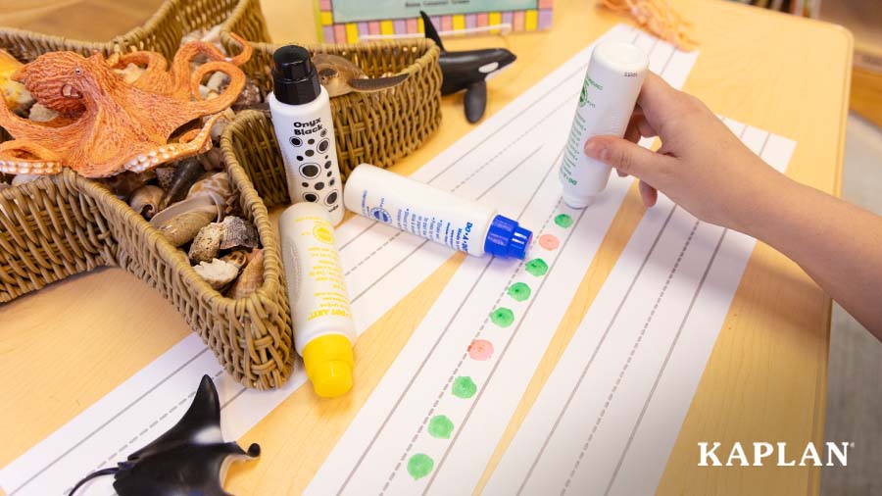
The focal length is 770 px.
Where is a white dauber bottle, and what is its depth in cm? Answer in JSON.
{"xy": [305, 131], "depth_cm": 57.5}
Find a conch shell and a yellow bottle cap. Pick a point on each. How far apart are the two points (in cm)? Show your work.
Conch shell: pixel (186, 219), depth ≈ 55.8 cm
Yellow bottle cap: pixel (329, 365), depth ≈ 53.1 cm
Difference across the image ≈ 14.8 cm
Depth difference = 55.8 - 53.1 = 2.7 cm
Straight-line distance = √(difference across the image² + depth difference²) = √(14.8² + 2.7²) = 15.0 cm
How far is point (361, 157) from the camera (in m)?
0.675
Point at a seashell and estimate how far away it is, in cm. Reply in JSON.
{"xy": [192, 206], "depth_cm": 57.3}
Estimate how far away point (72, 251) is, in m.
0.600
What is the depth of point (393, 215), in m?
0.644
